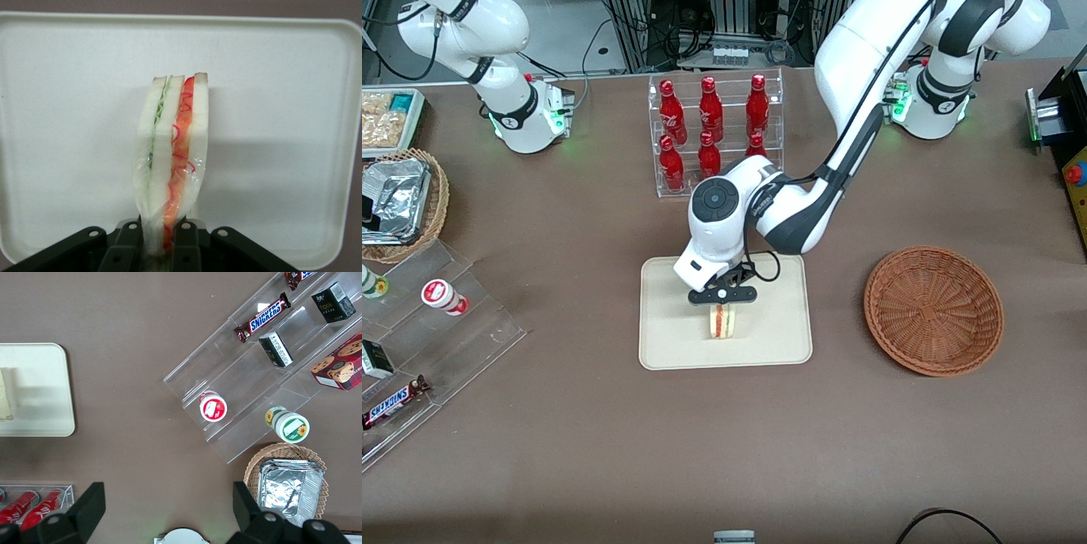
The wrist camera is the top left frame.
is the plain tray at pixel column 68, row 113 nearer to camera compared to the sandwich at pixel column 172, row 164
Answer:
no
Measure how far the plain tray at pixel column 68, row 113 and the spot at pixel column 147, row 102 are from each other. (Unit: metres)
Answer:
Roughly 0.119 metres.
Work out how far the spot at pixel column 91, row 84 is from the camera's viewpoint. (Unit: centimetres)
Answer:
22.3 centimetres.
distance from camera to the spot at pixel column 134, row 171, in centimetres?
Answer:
Approximately 13.1 centimetres.
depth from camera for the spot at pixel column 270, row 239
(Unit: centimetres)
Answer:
Roughly 25.1 centimetres.
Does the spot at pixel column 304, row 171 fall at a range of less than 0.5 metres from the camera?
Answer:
yes
